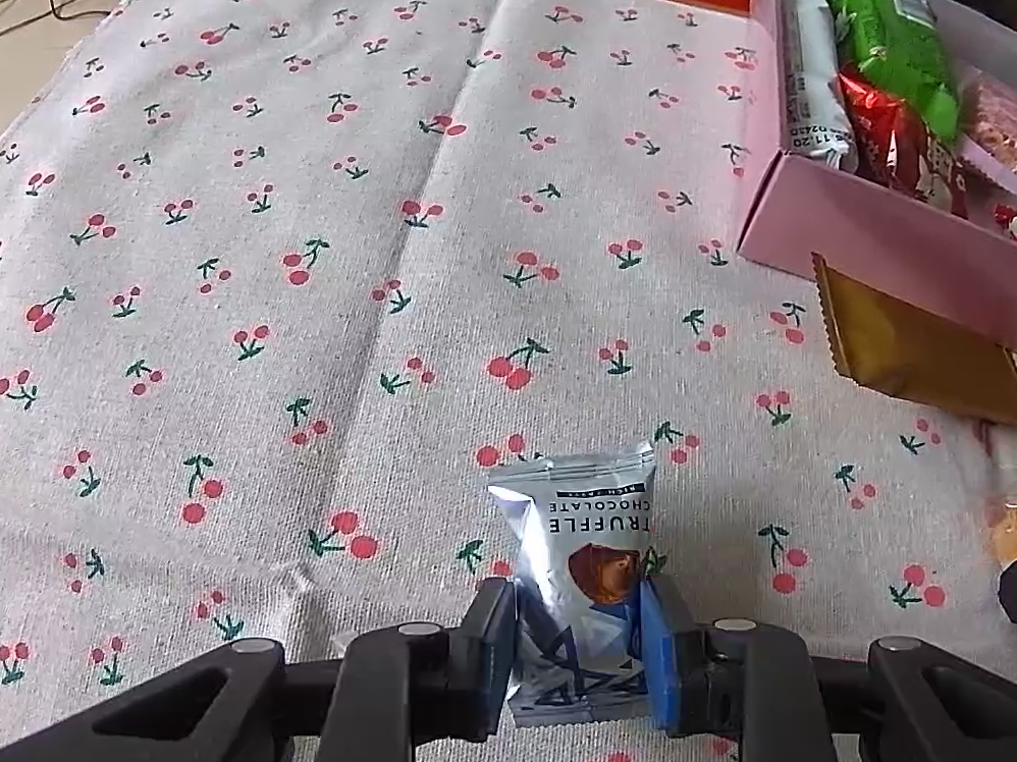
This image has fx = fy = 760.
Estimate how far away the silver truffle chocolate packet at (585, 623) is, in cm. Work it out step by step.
True size ≈ 5.2 cm
Edges: (570, 456), (595, 719)
Apparent size = √((595 - 570)² + (719 - 456)²) = 264 px
Depth = focal length · true size / apparent size = 760 · 5.2 / 264 = 15.0 cm
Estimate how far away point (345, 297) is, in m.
0.215
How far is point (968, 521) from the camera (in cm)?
20.3
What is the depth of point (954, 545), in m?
0.199
